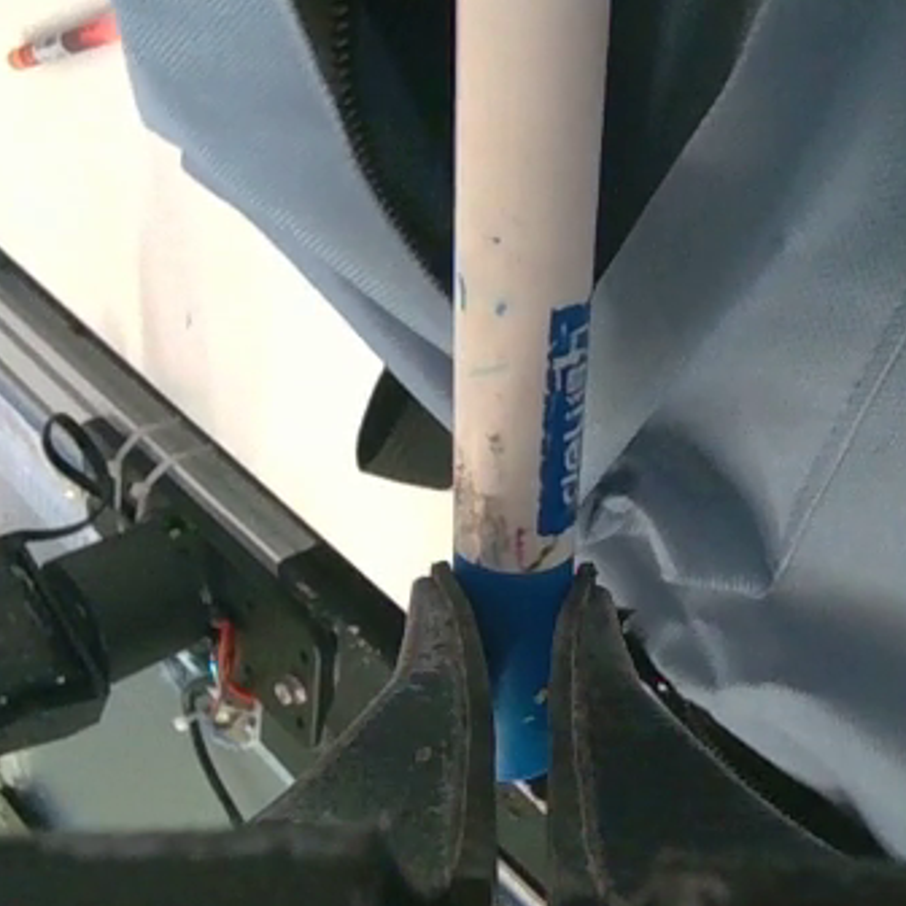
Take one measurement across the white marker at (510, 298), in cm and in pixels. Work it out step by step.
Physical size ~ 1.4 cm
Endpoints: (454, 296), (589, 301)
Size in pixels = sqrt((589 - 454)**2 + (301 - 296)**2) = 135 px
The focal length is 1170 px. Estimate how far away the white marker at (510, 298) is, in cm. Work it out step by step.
Distance = focal length * physical size / size in pixels = 1170 * 1.4 / 135 = 12.1 cm
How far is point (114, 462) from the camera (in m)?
0.557
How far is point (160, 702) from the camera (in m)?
0.627
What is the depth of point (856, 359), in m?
0.173
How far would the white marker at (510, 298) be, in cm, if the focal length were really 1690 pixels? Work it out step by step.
Distance = focal length * physical size / size in pixels = 1690 * 1.4 / 135 = 17.5 cm
